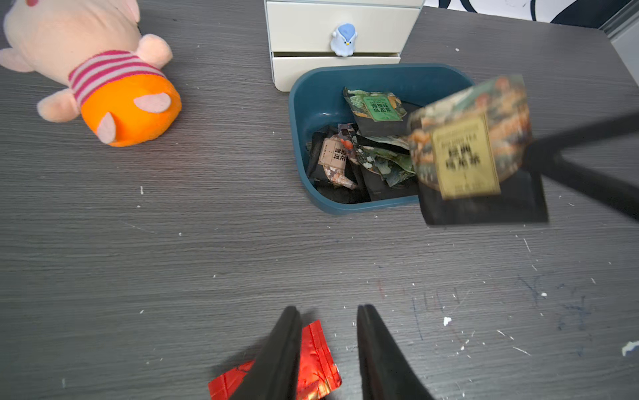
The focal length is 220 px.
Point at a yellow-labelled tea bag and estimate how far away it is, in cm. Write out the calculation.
Location: (467, 152)
Edges: (455, 121), (471, 196)
Apparent size = sqrt((471 - 455)^2 + (196 - 121)^2) = 77 px
Actual size ≈ 4.9 cm
Depth = focal length * actual size / apparent size = 220 * 4.9 / 77 = 14.0 cm
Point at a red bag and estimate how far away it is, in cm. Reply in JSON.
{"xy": [315, 359], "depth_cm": 20.2}
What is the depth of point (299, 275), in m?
0.245
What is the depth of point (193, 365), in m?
0.206
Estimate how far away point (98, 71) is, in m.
0.215
